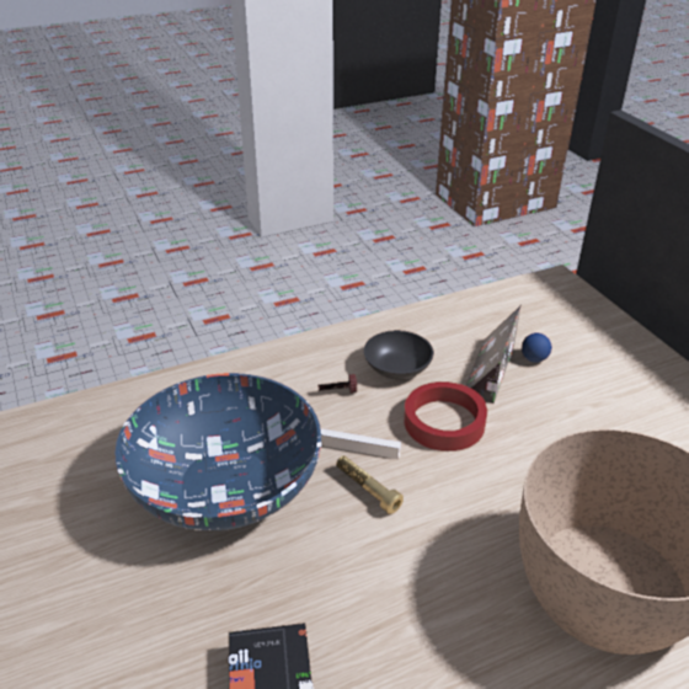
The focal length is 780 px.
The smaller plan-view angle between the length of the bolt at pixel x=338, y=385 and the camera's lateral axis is 10 degrees.
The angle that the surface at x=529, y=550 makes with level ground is 85 degrees.
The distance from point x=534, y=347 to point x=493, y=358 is 78 millimetres.
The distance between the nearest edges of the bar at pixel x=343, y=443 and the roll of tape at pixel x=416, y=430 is 29 millimetres.
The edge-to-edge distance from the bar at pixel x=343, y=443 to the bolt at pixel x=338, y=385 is 75 millimetres.
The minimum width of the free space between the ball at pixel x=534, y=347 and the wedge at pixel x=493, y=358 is 11 millimetres.
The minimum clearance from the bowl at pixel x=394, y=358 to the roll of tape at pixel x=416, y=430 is 22 millimetres.
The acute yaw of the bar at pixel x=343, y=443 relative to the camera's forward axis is 76 degrees.
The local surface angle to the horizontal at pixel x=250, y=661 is 0 degrees.
